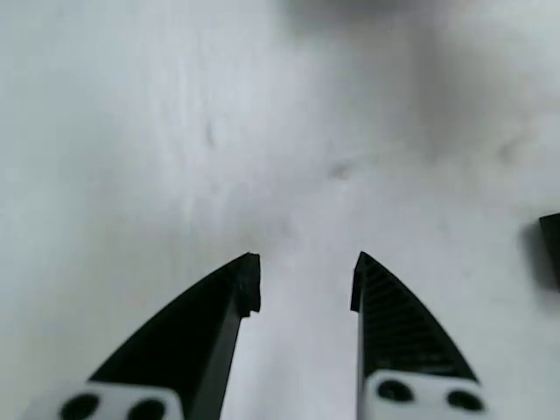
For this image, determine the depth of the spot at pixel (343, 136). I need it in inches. 7.9 inches
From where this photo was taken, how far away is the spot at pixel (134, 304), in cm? 21.1 centimetres
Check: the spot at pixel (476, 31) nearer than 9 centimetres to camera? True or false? False
